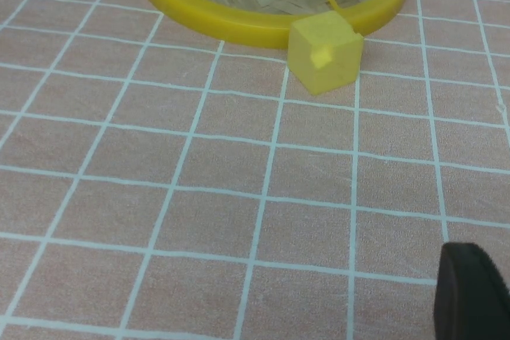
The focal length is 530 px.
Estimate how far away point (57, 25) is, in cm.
38.7
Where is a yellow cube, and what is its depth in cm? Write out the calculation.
Position in the image: (325, 45)
Edge pixels: (287, 63), (363, 41)
Size in the image = √((363 − 287)² + (63 − 41)²) = 79 px
Actual size ≈ 5.6 cm
Distance = focal length × actual size ÷ size in the image = 530 × 5.6 ÷ 79 = 37.6 cm
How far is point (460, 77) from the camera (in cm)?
41.1
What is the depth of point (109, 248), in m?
0.262
